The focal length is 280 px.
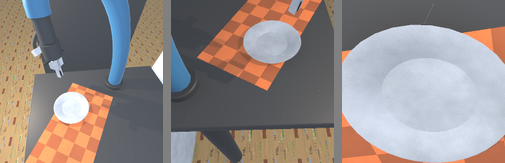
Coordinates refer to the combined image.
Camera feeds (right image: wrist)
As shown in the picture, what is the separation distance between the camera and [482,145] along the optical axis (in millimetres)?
259

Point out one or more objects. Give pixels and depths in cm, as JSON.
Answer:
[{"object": "plate", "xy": [426, 93], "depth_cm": 24.3}]

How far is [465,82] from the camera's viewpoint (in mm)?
231

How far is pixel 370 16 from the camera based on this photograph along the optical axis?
214 millimetres

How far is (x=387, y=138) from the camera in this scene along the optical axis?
0.27 m

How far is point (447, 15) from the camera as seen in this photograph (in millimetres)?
205

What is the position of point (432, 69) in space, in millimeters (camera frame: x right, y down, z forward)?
(8, -9, 228)

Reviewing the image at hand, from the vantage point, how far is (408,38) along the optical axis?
0.669ft

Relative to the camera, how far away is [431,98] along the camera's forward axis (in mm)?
246

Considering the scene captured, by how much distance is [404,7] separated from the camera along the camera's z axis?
20.6cm
